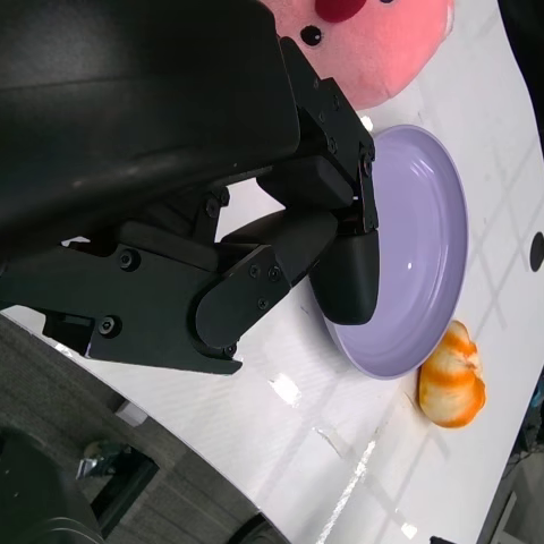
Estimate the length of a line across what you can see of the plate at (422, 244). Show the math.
Physical span: about 19.8 cm
Edge pixels: (374, 377), (437, 140)
Span in pixels = sqrt((437 - 374)^2 + (377 - 140)^2) = 245 px
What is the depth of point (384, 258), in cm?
38.0
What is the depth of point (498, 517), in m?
2.900
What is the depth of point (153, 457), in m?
1.024
